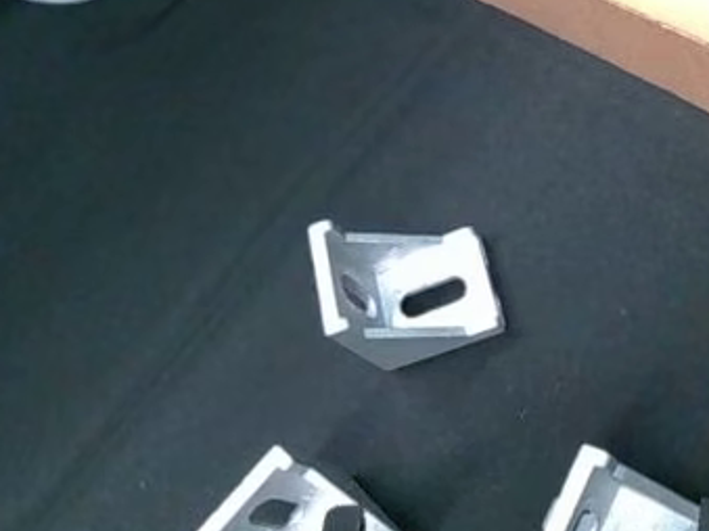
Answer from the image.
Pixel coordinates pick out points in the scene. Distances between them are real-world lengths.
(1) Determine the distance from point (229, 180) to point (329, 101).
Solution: Approximately 4.8 cm
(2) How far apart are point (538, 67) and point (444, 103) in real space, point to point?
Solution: Approximately 3.5 cm
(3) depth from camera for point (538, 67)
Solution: Approximately 27.3 cm
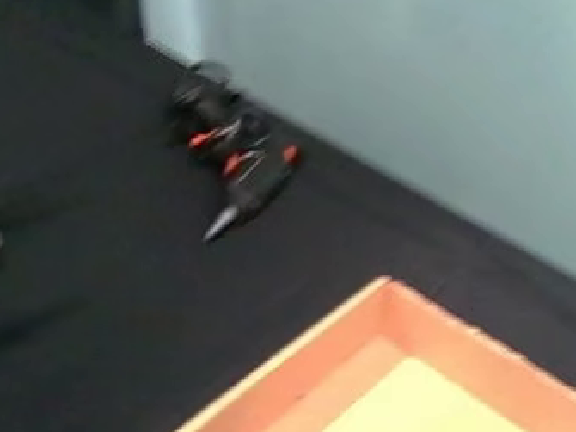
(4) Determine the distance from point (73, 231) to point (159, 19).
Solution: Approximately 66.7 cm
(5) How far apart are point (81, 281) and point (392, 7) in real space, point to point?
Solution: Approximately 53.6 cm
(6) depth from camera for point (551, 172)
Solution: Approximately 72.1 cm
